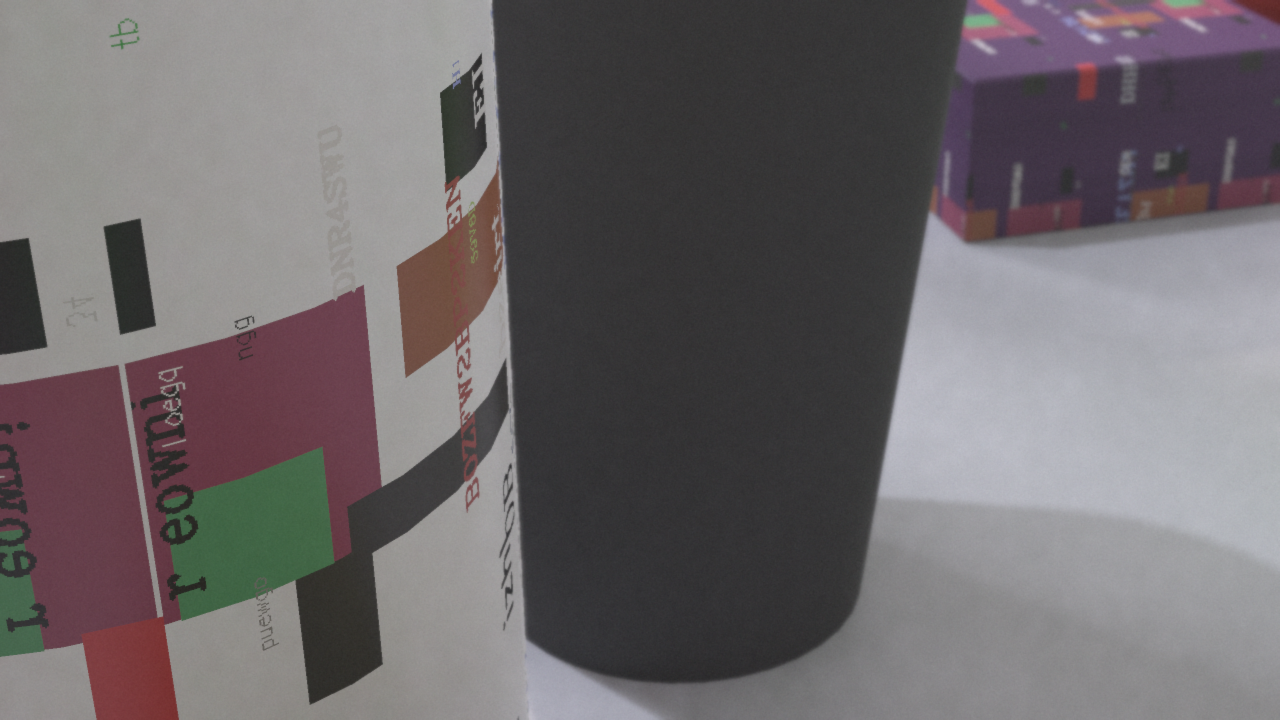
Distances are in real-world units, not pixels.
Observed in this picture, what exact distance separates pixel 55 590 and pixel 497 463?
47 mm

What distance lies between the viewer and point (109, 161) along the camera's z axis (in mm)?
132

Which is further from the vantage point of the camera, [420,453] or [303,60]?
[420,453]

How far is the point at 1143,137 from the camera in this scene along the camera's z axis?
1.406 feet

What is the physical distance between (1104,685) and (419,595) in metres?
0.148

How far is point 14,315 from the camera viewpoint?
0.440 ft

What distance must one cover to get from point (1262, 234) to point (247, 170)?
33.8 centimetres

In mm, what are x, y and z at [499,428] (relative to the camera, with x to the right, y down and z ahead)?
(-13, 6, 178)

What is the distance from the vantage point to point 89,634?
0.482ft

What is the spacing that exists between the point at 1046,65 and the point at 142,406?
313 millimetres

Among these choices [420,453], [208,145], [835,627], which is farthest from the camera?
[835,627]

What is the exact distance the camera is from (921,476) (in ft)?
1.108

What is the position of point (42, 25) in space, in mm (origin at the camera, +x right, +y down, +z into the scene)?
(-39, -22, 127)

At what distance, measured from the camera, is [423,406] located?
0.161 metres

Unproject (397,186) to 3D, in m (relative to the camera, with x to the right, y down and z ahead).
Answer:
(-0.019, -0.014, 0.151)

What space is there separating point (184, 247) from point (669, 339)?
0.119 m

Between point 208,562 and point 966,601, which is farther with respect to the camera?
point 966,601

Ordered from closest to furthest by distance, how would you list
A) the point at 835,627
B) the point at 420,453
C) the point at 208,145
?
1. the point at 208,145
2. the point at 420,453
3. the point at 835,627

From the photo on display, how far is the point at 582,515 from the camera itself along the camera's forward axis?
0.271 metres

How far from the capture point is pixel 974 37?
0.438 m

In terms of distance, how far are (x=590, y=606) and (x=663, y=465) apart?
30 millimetres

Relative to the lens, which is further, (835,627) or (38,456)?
(835,627)

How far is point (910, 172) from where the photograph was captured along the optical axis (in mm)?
256
